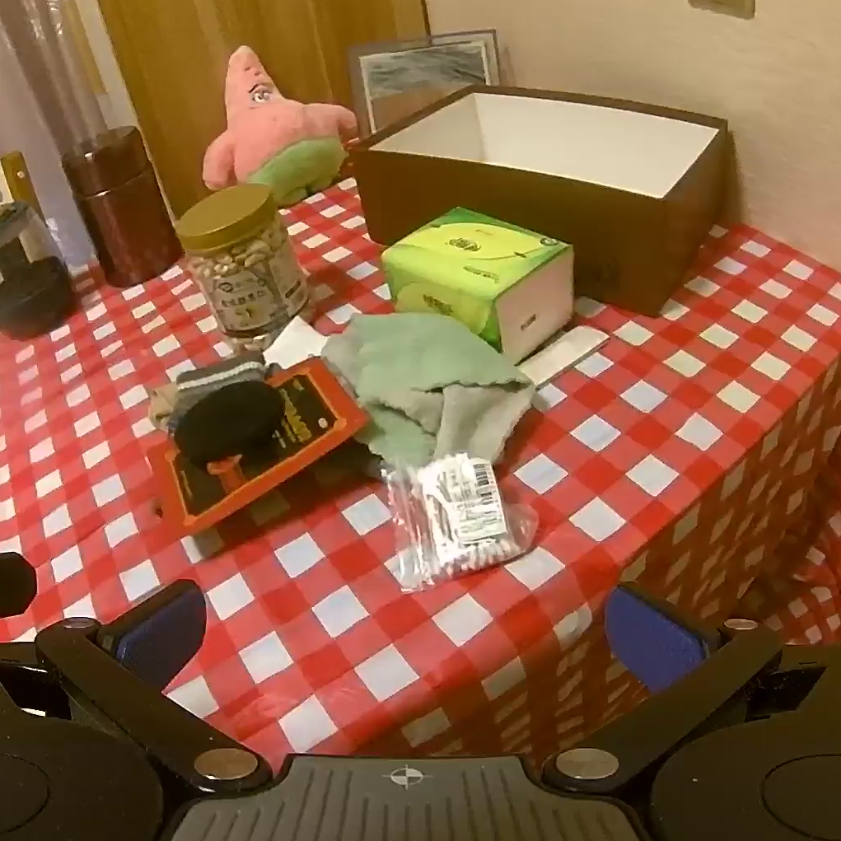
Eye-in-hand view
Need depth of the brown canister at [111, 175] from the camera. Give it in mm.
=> 637
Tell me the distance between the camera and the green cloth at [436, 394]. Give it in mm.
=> 431
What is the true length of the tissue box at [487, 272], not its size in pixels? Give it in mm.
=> 158
